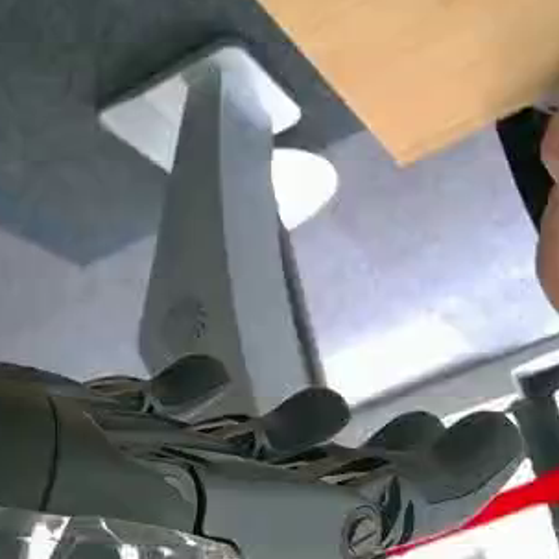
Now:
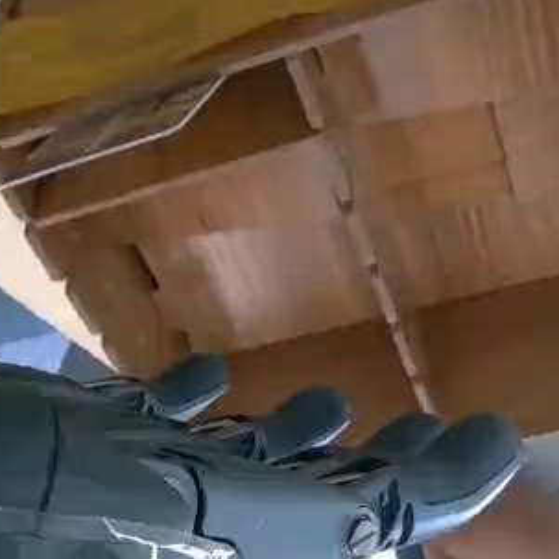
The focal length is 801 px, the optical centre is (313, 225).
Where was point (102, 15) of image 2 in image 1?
out of view
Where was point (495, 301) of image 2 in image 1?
out of view
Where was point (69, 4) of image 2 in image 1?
out of view
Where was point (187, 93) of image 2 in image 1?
out of view
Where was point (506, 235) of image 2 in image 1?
out of view
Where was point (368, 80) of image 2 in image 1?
out of view
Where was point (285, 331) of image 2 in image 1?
out of view
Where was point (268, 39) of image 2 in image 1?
out of view
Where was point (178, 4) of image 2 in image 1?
out of view
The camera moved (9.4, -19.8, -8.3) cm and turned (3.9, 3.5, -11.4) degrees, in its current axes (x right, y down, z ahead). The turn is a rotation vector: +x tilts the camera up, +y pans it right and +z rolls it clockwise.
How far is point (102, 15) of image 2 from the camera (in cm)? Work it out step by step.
In image 1: out of view, so can't triangulate
Depth ≈ 25.0 cm
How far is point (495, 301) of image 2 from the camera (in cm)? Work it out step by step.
In image 1: out of view, so can't triangulate
Depth ≈ 31.3 cm
